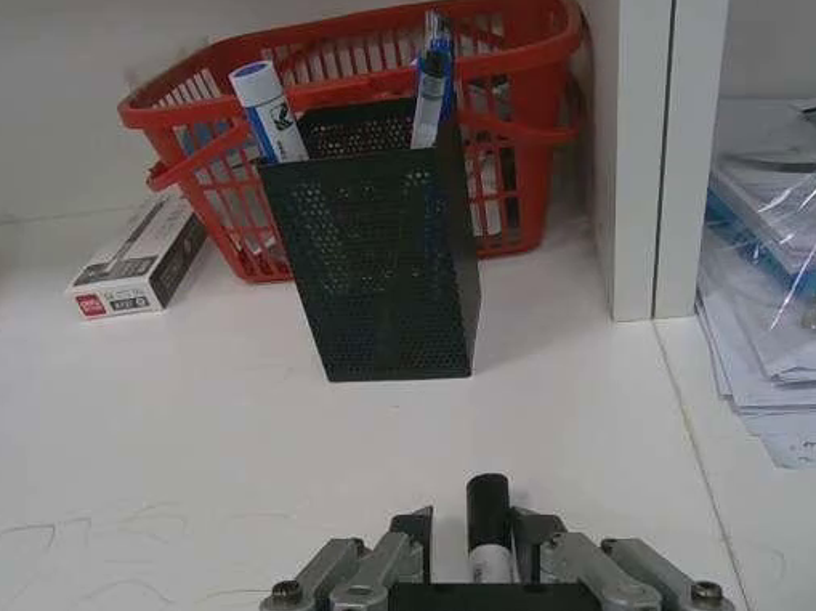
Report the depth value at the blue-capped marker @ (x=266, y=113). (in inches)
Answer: 9.1 in.
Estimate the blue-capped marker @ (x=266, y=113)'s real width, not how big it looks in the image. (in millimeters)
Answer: 15 mm.
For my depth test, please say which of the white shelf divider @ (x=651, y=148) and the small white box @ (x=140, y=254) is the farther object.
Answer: The small white box.
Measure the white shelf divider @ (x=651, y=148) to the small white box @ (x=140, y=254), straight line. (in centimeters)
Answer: 32.5 cm.
